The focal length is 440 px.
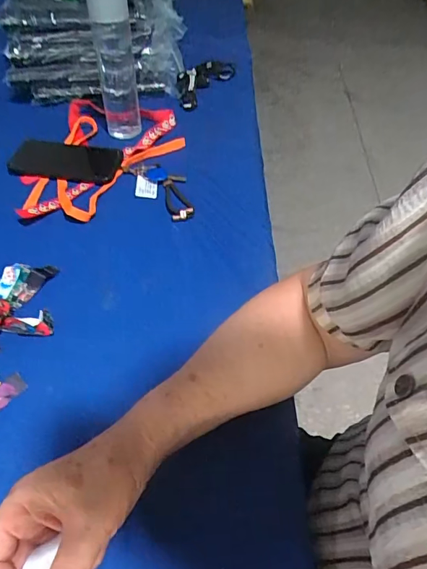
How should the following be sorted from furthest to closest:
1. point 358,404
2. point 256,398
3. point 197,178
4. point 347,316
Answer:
1. point 358,404
2. point 197,178
3. point 256,398
4. point 347,316

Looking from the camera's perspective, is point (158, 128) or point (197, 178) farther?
point (158, 128)

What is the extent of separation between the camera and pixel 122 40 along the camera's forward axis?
726 millimetres

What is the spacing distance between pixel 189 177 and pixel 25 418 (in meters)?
0.424

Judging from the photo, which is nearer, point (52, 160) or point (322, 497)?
point (322, 497)

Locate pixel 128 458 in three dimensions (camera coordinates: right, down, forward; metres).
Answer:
(-0.057, 0.117, 0.282)

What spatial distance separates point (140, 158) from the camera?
0.699 metres

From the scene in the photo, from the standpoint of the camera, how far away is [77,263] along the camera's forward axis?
0.528 meters

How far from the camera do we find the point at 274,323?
38.8cm

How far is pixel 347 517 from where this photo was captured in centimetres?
36.3

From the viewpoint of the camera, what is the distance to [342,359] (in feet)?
1.373

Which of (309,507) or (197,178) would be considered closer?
(309,507)

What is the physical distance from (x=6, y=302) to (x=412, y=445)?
426mm

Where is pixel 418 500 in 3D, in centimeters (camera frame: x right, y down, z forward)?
(10.1, 10.7, 21.2)

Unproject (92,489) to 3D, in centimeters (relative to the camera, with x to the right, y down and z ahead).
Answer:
(-7.6, 12.9, 26.1)

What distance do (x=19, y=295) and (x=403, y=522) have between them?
17.61 inches

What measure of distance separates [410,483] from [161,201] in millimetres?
496

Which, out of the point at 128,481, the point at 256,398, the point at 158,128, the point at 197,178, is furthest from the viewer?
the point at 158,128

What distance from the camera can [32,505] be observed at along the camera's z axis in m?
0.259

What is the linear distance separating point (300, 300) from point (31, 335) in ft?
0.939

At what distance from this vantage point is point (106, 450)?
28.5 cm

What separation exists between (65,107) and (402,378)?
2.669 ft

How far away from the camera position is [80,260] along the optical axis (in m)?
0.531
